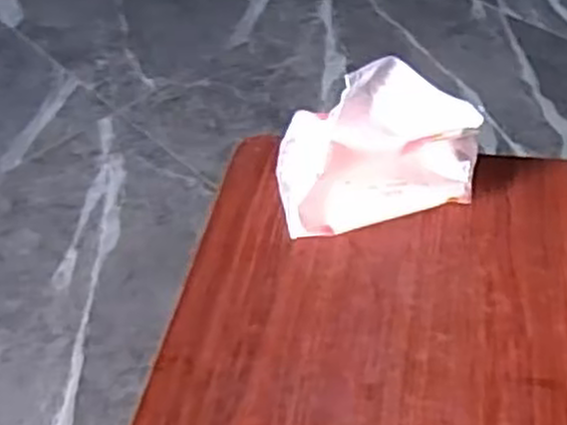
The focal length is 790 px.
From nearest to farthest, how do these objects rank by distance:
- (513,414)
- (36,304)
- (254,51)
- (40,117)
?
(513,414)
(36,304)
(40,117)
(254,51)

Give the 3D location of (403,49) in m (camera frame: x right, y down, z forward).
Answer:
(0.252, -0.343, 1.629)

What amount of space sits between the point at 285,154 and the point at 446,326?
21.5 cm

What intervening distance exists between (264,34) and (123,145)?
0.476 metres

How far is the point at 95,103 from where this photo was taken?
63.00 inches

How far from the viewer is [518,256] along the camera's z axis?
0.645 m

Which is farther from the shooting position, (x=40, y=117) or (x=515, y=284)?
(x=40, y=117)

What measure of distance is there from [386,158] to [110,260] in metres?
0.735

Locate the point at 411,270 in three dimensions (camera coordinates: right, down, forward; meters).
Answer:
(0.104, 0.046, 0.642)

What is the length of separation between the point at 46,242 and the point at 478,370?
90.9cm

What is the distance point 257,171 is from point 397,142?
0.142 m

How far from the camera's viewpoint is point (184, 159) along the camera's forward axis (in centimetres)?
144.9

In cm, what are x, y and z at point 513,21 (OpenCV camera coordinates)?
(53.8, -44.5, 178.6)

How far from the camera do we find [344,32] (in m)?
1.723

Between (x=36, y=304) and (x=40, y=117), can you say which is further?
(x=40, y=117)

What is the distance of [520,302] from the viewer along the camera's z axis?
0.610 m

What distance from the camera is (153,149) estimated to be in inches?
58.24

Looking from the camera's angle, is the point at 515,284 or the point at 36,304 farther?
the point at 36,304

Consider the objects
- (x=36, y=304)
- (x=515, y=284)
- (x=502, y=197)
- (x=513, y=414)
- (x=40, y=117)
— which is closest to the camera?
(x=513, y=414)

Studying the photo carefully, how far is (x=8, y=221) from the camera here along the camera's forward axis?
4.429 feet

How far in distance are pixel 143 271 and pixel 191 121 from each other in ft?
1.319

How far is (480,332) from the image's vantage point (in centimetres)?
59.4

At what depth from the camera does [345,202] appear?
2.185ft
